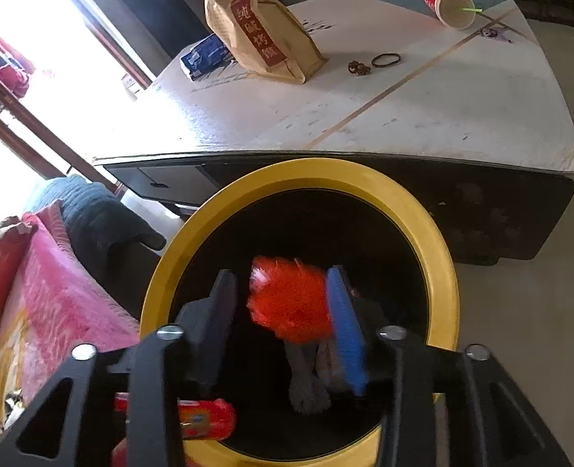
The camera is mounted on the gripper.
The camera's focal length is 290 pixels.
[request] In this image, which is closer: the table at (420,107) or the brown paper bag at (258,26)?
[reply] The table.
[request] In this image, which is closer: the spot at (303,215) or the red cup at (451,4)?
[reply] The spot at (303,215).
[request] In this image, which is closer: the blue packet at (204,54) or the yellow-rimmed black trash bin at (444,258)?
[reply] The yellow-rimmed black trash bin.
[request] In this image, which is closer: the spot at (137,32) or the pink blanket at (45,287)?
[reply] The pink blanket at (45,287).
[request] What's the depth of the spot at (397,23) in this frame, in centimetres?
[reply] Approx. 44.9 centimetres.
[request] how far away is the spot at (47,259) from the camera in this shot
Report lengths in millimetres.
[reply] Approx. 366 millimetres.
